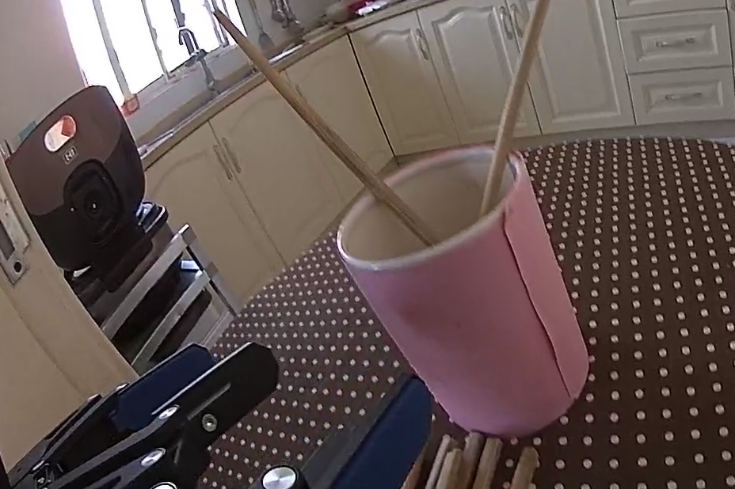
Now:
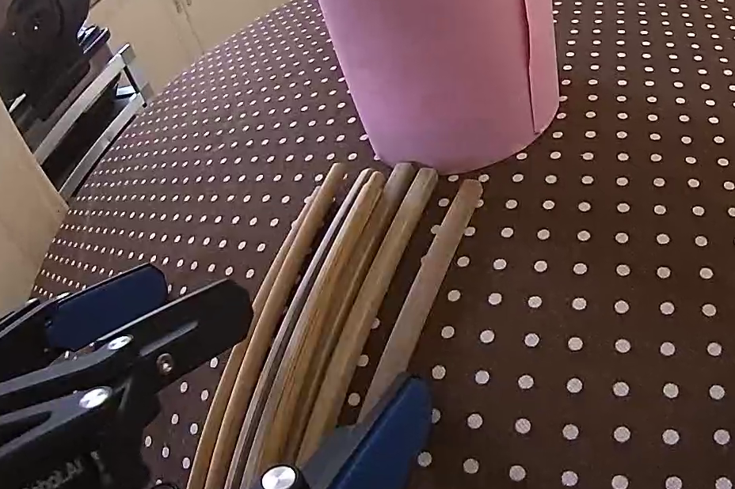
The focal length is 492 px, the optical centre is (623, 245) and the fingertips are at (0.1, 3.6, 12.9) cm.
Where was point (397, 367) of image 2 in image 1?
out of view
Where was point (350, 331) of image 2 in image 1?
out of view
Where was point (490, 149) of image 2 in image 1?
[538, 419]
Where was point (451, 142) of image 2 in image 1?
[507, 419]
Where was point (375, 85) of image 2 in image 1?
[440, 383]
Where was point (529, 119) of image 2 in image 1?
[565, 393]
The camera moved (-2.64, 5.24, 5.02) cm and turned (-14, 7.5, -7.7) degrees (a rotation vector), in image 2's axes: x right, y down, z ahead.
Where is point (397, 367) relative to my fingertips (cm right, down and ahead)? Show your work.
In image 1: out of view, so can't triangulate
Depth ≈ 11.2 cm
Right of the camera ≈ -5.7 cm
Down from the camera ≈ 3.1 cm
From the fingertips = (right, down, depth) - fingertips = (-5.7, 3.1, 11.2) - (0.1, 3.6, 12.9) = (-5.8, -0.5, -1.7) cm
Between the fingers? no
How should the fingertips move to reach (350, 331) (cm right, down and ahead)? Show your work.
In image 1: out of view, so can't triangulate
Depth ≈ 11.6 cm
Right of the camera ≈ -7.4 cm
Down from the camera ≈ 2.3 cm
From the fingertips = (right, down, depth) - fingertips = (-7.4, 2.3, 11.6) - (0.1, 3.6, 12.9) = (-7.5, -1.3, -1.3) cm
Between the fingers? no
